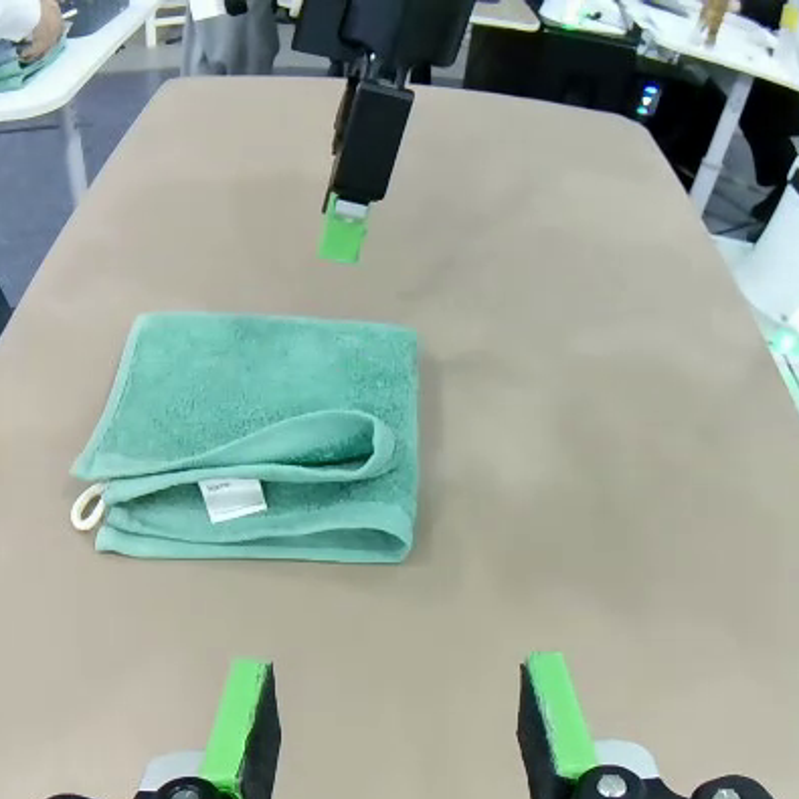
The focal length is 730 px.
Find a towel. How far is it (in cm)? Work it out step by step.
Position in the image: (330, 470)
Edge pixels: (94, 433), (418, 441)
Size in pixels = sqrt((418 - 94)**2 + (441 - 433)**2) = 324 px
Real size ~ 19.2 cm
Depth = focal length * real size / size in pixels = 730 * 19.2 / 324 = 43.3 cm
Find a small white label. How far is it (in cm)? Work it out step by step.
Position in the image: (227, 496)
Edge pixels: (205, 502), (262, 488)
Size in pixels = sqrt((262 - 205)**2 + (502 - 488)**2) = 59 px
Real size ~ 3.3 cm
Depth = focal length * real size / size in pixels = 730 * 3.3 / 59 = 40.8 cm
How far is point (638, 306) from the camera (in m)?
0.561
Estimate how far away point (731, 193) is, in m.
2.203
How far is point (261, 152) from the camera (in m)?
0.655
